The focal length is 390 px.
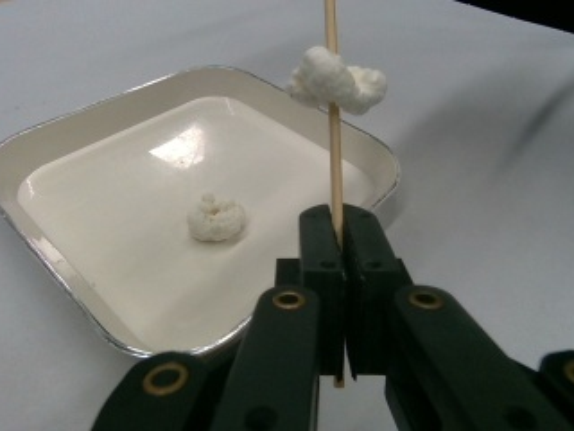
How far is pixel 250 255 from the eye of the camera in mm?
165

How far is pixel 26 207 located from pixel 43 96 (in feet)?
0.343

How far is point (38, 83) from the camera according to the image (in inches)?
10.05

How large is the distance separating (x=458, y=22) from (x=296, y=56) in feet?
0.618

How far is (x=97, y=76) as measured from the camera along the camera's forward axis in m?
0.266

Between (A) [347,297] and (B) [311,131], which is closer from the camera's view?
(A) [347,297]

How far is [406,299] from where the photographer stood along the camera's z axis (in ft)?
0.221

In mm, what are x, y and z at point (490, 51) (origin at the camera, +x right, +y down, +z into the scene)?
(177, -143, 334)

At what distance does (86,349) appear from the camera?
13.6cm

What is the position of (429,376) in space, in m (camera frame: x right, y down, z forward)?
(0.020, 0.023, 0.054)

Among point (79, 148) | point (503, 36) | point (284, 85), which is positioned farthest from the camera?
point (503, 36)

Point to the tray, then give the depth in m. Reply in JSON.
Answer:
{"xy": [49, 149], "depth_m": 0.196}

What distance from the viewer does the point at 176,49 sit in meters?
0.302

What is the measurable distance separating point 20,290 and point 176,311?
0.204ft

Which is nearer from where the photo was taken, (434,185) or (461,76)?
(434,185)

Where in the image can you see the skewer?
(332, 135)

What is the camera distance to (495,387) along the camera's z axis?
0.049 metres

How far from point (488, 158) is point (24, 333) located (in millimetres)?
240

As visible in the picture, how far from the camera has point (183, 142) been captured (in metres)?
0.216
